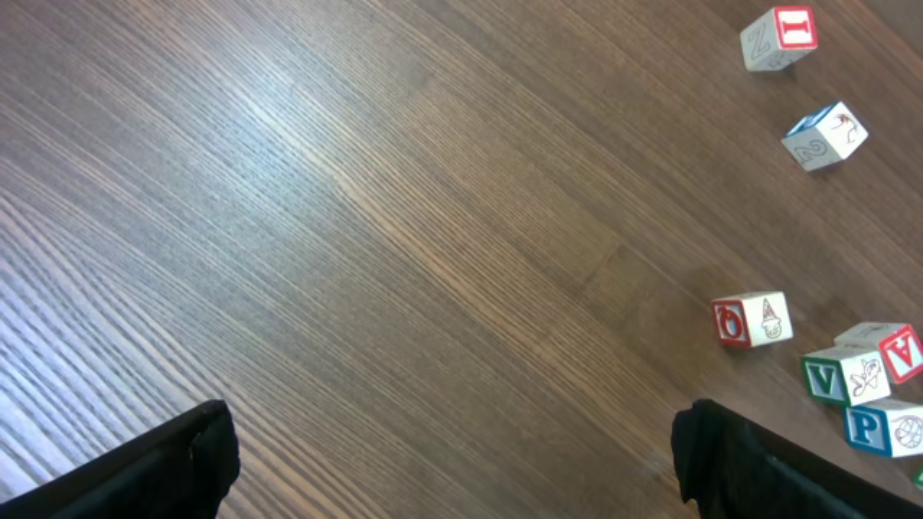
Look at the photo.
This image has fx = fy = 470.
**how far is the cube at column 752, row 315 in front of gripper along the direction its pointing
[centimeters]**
17.1

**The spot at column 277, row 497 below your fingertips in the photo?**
yes

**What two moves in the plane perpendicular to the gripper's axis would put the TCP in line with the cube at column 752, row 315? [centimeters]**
right: 17.7 / down: 8.3

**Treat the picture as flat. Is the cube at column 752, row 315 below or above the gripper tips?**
above

